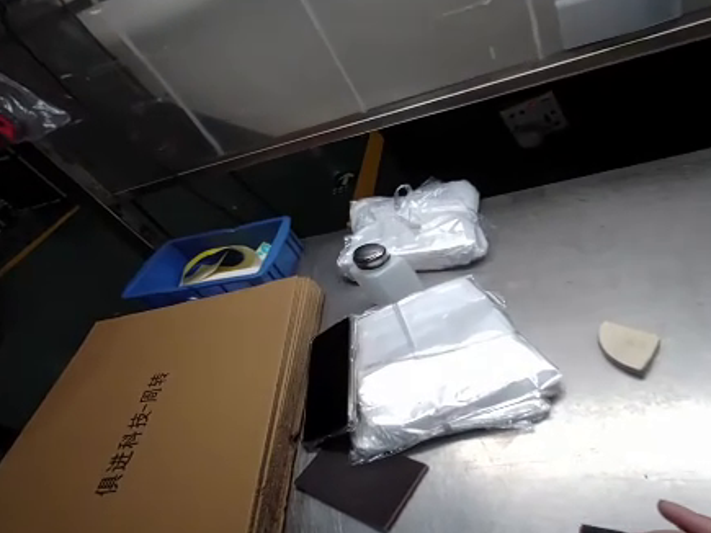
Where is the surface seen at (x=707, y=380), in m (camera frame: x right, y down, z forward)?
(0.282, 0.122, 0.406)

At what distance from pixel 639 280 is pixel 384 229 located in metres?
0.306

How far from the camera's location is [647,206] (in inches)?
24.33

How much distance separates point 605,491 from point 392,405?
0.180 metres

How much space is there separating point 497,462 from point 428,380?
10.3 centimetres

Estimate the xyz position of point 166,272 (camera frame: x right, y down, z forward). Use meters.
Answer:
(-0.299, 0.015, 0.816)

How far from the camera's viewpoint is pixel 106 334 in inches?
27.35

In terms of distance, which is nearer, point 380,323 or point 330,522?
point 330,522

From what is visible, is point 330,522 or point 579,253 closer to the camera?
point 330,522

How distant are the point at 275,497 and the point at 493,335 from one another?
27.0 cm

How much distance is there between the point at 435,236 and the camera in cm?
62.7

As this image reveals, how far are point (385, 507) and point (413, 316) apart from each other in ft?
0.773

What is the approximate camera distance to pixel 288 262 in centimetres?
75.7

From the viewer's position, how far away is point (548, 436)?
0.409 m

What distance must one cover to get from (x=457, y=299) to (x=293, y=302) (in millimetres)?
194

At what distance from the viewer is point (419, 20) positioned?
1.909 ft

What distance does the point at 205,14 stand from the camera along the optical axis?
2.037 ft

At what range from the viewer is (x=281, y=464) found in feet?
1.484

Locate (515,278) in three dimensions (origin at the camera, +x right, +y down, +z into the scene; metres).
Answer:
(0.179, 0.019, 0.576)

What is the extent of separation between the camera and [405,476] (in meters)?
0.417
